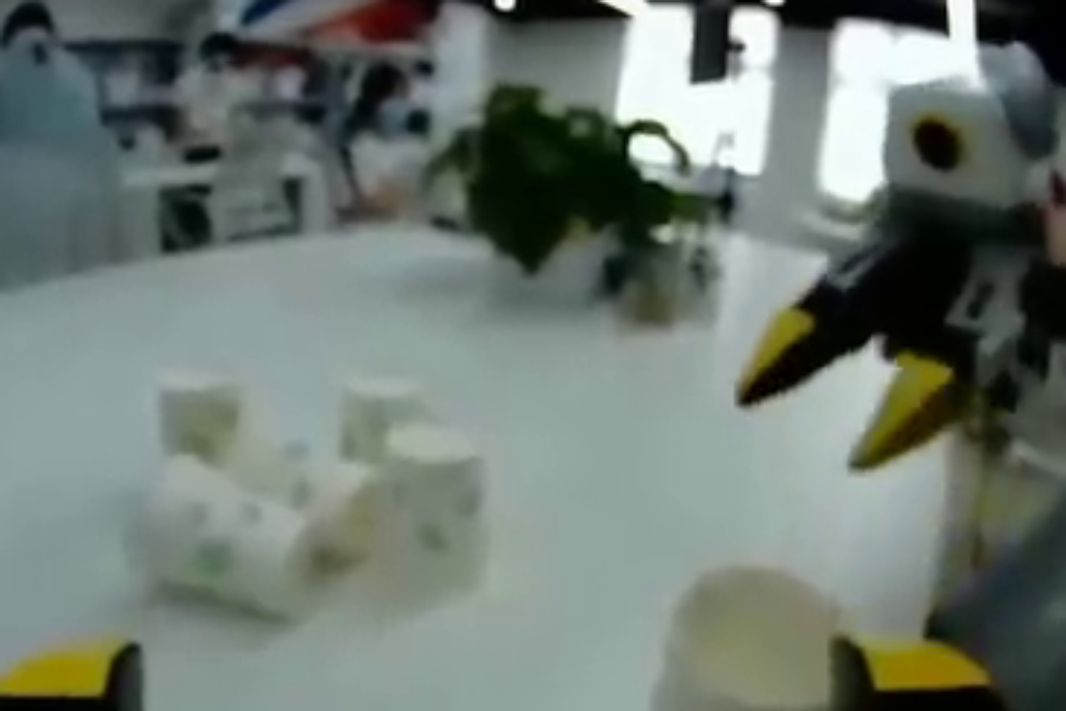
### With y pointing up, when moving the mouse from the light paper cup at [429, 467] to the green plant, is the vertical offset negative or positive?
Positive.

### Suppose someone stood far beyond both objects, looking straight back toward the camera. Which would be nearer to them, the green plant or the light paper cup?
The green plant.

